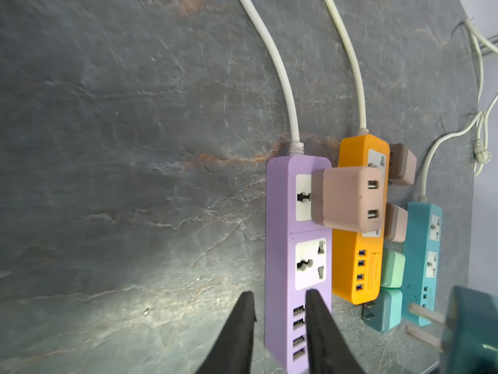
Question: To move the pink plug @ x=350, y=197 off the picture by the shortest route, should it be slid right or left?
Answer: right

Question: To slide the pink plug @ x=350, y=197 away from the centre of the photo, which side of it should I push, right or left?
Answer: left

